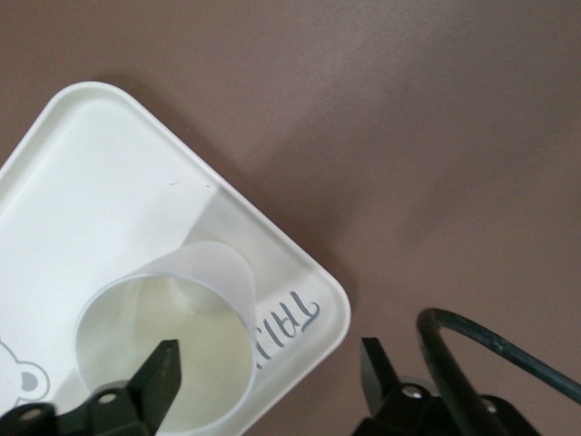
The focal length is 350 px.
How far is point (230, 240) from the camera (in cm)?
22.1
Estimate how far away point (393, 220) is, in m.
0.22
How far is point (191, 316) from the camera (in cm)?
22.9
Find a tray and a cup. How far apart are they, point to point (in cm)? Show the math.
Tray: at (103, 193), depth ~ 21.4 cm
Cup: at (192, 297), depth ~ 22.8 cm
Difference in the image plane ~ 8.4 cm
Depth difference = 22.8 - 21.4 = 1.4 cm
Distance = sqrt(difference in the image plane**2 + depth difference**2) = sqrt(8.4**2 + 1.4**2) = 8.5 cm
